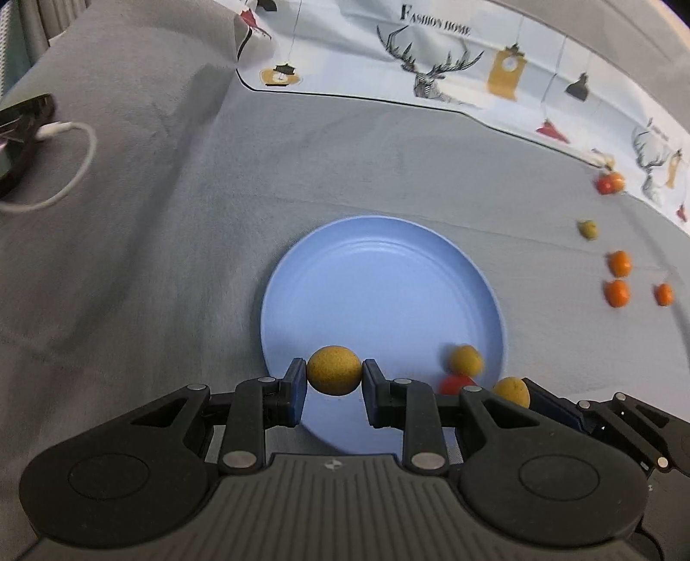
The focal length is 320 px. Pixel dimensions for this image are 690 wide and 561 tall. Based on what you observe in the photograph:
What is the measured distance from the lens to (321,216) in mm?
290

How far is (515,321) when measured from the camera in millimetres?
275

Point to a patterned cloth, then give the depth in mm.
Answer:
(475, 65), 419 mm

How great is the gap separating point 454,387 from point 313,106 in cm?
36.0

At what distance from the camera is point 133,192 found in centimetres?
18.7

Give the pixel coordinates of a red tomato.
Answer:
[456, 383]

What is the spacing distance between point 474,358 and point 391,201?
0.566 ft

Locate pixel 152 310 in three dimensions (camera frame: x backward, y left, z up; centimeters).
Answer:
(-22.2, 14.3, -1.7)

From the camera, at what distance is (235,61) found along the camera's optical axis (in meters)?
0.288

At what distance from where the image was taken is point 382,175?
0.327 metres

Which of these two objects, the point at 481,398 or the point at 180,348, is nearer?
the point at 481,398

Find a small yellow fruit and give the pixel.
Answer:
(465, 360)

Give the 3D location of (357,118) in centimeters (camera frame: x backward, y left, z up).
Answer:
(-36.8, -2.7, 21.6)

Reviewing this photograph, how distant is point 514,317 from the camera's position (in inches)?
10.88

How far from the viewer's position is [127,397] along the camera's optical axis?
0.183 metres

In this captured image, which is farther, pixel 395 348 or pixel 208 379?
pixel 395 348

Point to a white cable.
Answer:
[92, 146]

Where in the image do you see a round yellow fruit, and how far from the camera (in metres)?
(334, 366), 0.131 metres

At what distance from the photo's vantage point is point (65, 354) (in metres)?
0.134

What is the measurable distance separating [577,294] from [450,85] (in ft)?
1.272

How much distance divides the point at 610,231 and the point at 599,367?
0.248 m

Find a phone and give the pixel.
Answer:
(22, 125)

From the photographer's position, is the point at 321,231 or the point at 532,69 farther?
the point at 532,69
